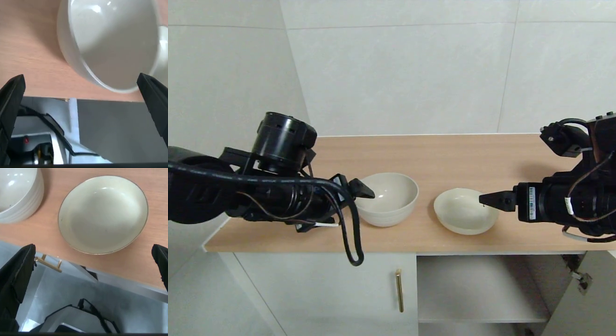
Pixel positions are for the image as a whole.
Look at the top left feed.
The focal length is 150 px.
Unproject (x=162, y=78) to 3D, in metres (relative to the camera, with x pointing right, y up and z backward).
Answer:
(0.166, 0.011, -0.333)

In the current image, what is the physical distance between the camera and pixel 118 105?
0.742 meters

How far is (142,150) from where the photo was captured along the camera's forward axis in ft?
2.074

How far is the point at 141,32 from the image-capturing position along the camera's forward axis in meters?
0.209

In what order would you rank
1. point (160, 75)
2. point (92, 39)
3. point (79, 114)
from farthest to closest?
point (79, 114) > point (160, 75) > point (92, 39)

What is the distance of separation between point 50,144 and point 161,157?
0.497 m

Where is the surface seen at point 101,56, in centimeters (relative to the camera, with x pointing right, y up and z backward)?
(2.3, 3.9, -21.3)

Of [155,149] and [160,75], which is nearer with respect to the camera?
[160,75]

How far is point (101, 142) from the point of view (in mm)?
848

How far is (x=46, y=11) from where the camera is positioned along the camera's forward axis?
0.547ft

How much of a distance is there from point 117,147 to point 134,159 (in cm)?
9.9

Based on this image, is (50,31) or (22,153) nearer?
(50,31)

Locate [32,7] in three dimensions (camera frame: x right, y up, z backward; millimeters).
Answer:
(-54, 81, -157)

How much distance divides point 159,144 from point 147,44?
0.507 metres

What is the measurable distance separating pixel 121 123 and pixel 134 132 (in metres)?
0.077

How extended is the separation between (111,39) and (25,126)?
0.618 metres

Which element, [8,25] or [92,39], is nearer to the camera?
[8,25]

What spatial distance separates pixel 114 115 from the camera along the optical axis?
76.6 centimetres

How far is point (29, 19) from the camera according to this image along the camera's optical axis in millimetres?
154

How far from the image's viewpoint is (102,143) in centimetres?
84.1

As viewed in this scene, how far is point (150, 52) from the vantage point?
0.203 meters

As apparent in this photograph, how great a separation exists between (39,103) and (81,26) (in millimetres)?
813

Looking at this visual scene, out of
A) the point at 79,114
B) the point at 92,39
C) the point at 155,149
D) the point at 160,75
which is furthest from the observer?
the point at 79,114
